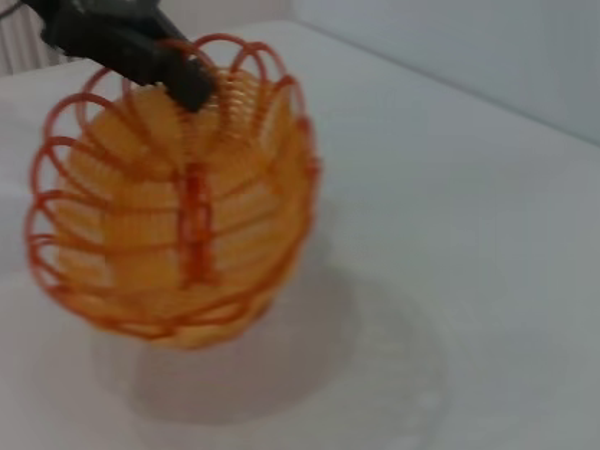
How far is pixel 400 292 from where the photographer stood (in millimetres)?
432

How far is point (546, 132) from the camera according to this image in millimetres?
601

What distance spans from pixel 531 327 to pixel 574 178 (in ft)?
0.536

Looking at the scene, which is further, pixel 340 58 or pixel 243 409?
pixel 340 58

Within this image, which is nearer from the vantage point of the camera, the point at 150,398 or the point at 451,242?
the point at 150,398

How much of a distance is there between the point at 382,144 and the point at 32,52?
1303 mm

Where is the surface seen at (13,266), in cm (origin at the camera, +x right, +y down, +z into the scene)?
(-15.8, 2.3, 47.3)

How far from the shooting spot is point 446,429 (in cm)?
34.5

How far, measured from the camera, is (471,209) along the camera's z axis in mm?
506

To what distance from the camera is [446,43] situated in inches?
26.82

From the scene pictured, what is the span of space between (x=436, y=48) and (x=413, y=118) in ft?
0.286

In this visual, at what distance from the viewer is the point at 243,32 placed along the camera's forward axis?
85.7 centimetres

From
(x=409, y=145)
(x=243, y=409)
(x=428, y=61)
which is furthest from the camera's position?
(x=428, y=61)

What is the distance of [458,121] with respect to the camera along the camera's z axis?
2.054 feet

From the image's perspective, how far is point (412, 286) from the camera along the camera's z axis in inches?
17.14

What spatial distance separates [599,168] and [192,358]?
29.4 centimetres

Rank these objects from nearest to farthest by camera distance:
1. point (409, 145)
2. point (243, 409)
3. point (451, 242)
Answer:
point (243, 409) → point (451, 242) → point (409, 145)

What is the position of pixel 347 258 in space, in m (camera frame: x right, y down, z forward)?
(0.025, 0.018, 0.464)

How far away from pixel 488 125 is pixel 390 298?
232 mm

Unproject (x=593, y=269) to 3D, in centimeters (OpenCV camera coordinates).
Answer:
(14.6, 2.3, 44.5)

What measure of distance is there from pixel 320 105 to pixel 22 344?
334 millimetres

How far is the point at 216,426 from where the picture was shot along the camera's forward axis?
1.148 feet

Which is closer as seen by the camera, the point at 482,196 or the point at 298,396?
the point at 298,396
